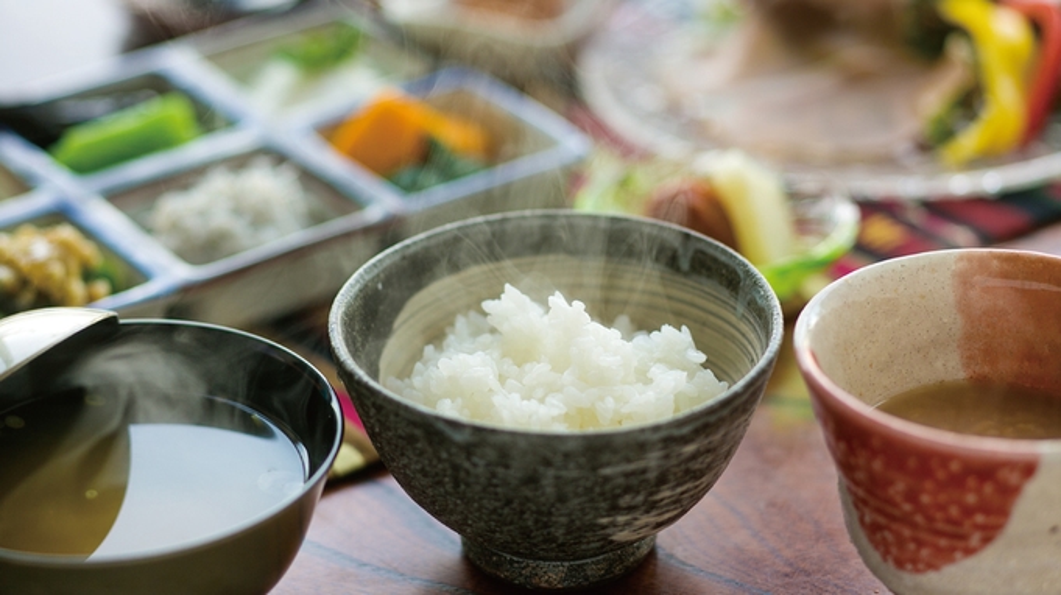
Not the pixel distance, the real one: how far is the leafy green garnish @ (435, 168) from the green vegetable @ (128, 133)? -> around 11.7 cm
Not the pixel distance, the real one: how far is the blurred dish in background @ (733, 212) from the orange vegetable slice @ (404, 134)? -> around 14.6 cm
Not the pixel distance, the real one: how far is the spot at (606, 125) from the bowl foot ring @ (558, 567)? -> around 28.8 cm
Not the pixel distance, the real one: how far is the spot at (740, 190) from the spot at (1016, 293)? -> around 12.8 cm
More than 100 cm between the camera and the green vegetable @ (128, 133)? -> no
